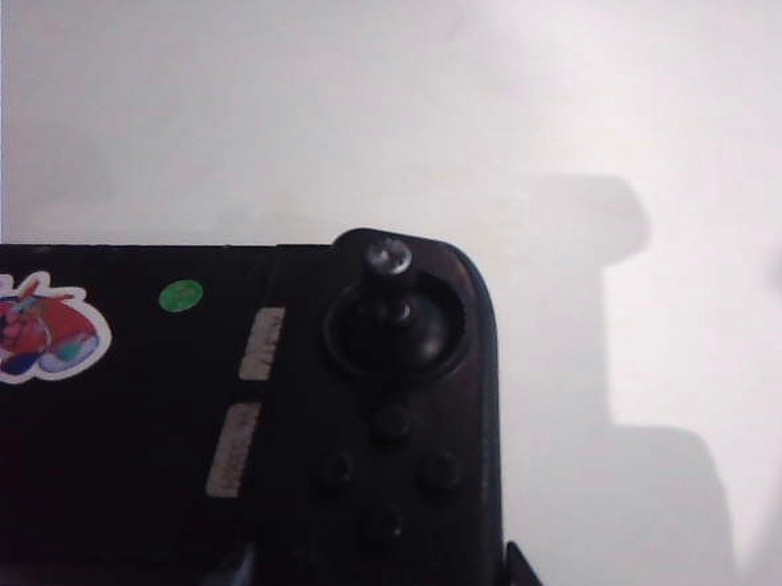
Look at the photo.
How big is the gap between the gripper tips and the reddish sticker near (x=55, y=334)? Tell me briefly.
Approximately 92 mm.

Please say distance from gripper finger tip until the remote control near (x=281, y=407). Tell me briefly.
It's 32 mm.

